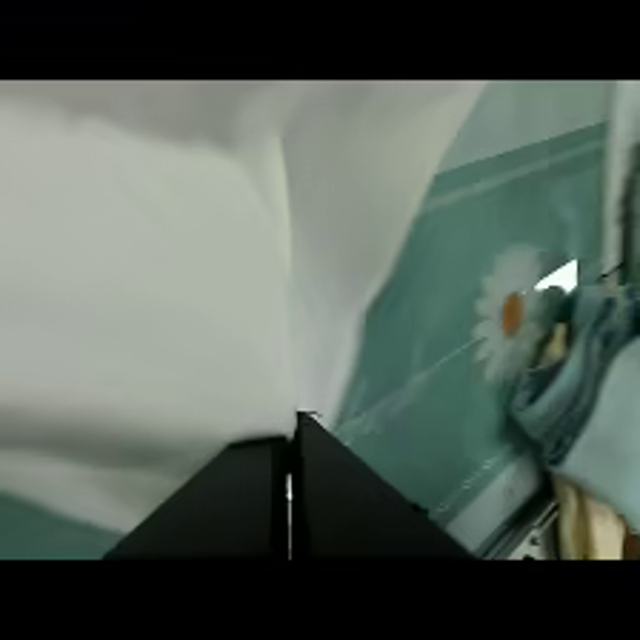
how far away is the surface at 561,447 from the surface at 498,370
Around 10.0 cm.
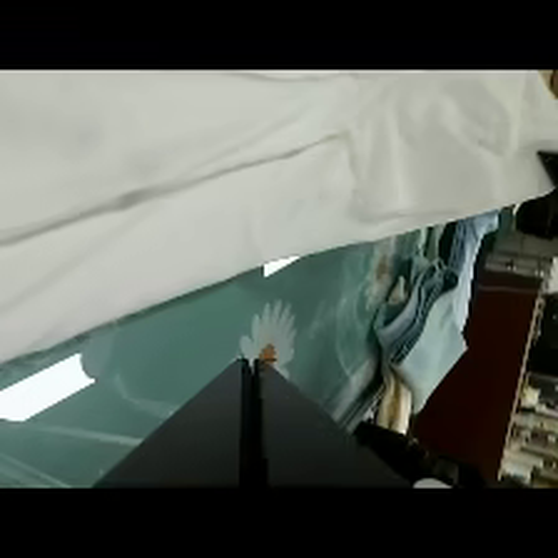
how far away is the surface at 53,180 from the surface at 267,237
Around 21.4 cm.
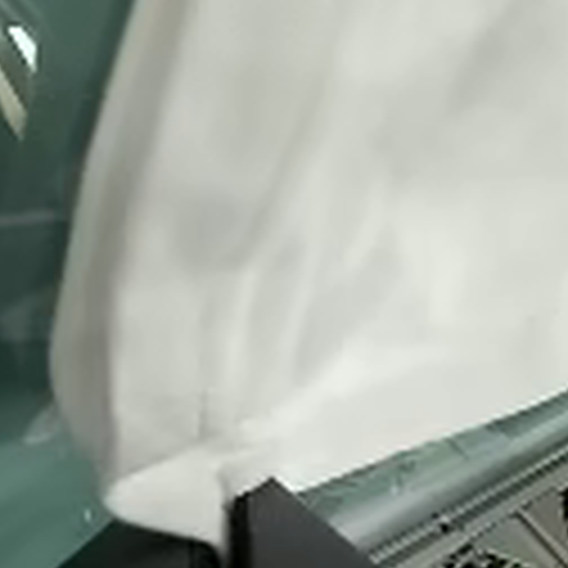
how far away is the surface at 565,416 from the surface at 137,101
Around 36.3 cm.
